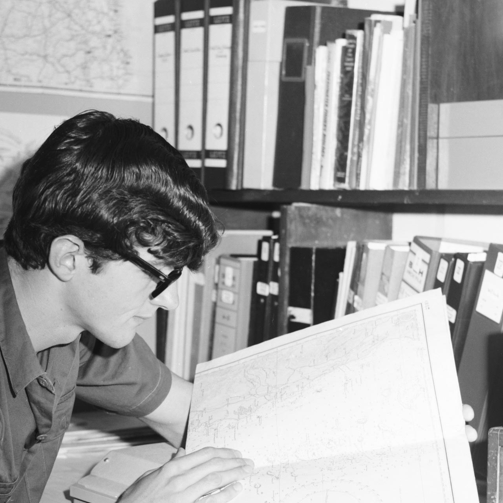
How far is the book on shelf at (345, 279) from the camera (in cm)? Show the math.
Opposite edges: (351, 240), (338, 318)
Actual span ≈ 14.3 cm
Span in the image = √((351 − 338)² + (318 − 240)²) = 79 px
Focal length ≈ 910 px
Distance from the camera = focal length × actual span / span in the image = 910 × 14.3 / 79 = 164.7 cm
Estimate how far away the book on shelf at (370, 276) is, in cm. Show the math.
Opposite edges: (374, 240), (357, 311)
Actual span ≈ 13.0 cm
Span in the image = √((374 − 357)² + (311 − 240)²) = 73 px
Distance from the camera = focal length × actual span / span in the image = 910 × 13.0 / 73 = 162.1 cm
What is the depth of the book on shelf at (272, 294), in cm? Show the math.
Opposite edges: (275, 235), (269, 339)
Actual span ≈ 20.3 cm
Span in the image = √((275 − 269)² + (339 − 235)²) = 104 px
Distance from the camera = focal length × actual span / span in the image = 910 × 20.3 / 104 = 177.6 cm
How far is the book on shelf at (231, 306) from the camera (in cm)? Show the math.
Opposite edges: (238, 254), (230, 353)
Actual span ≈ 20.1 cm
Span in the image = √((238 − 230)² + (353 − 254)²) = 99 px
Distance from the camera = focal length × actual span / span in the image = 910 × 20.1 / 99 = 184.8 cm
